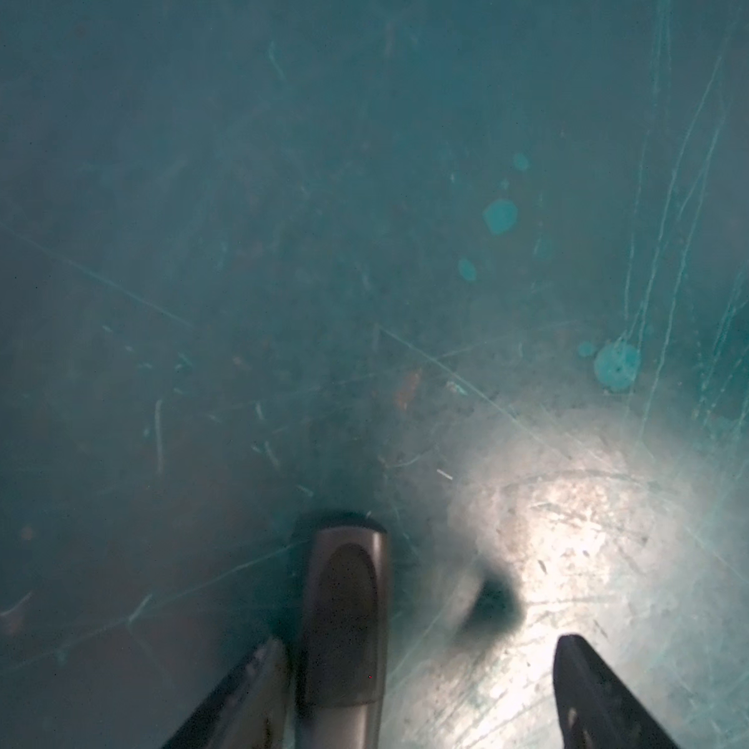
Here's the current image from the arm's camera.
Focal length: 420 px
Q1. how should the end effector move to reach the grey usb flash drive located at (346, 623), relative to itself
A1. left by 0.017 m / up by 0.005 m / back by 0.002 m

